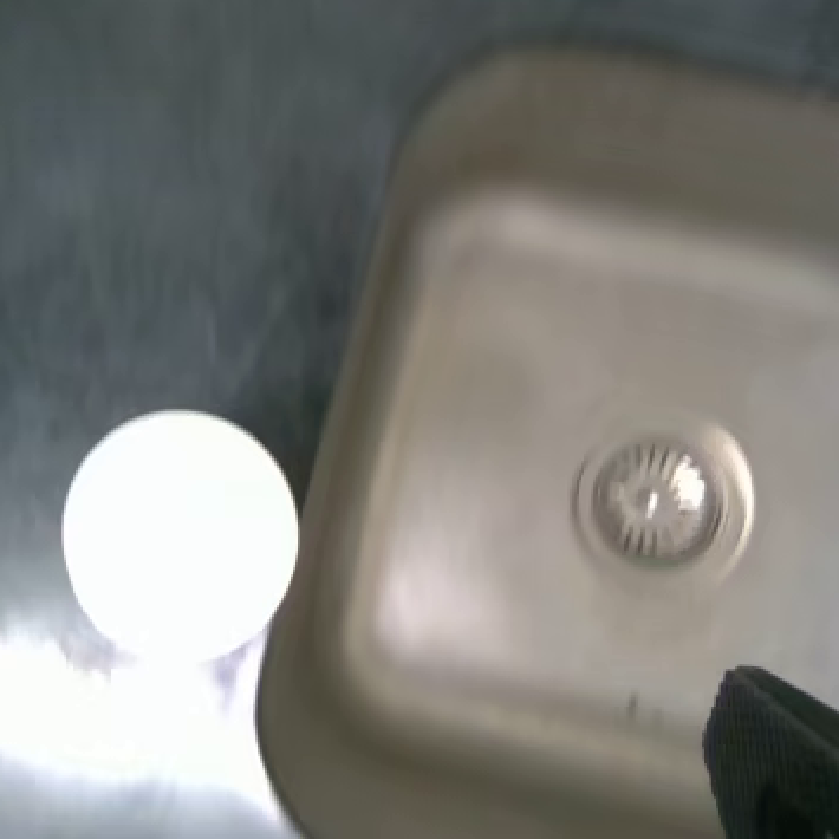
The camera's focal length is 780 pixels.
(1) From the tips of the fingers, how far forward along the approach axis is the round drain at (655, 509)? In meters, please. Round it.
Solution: About 0.19 m.
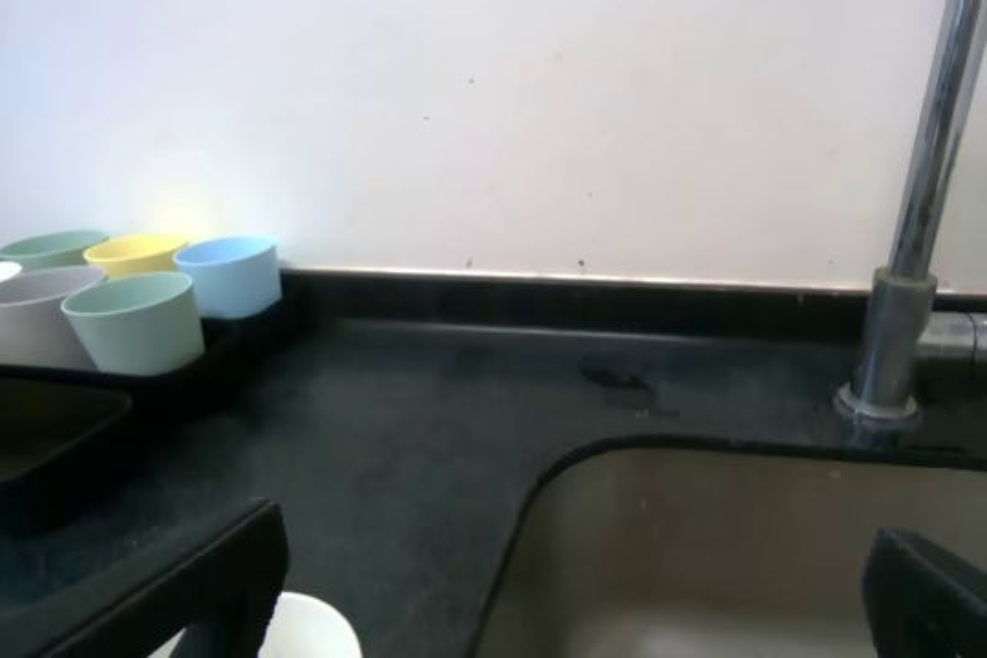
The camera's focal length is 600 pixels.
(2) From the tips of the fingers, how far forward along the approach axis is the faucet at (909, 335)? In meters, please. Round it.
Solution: About 0.26 m.
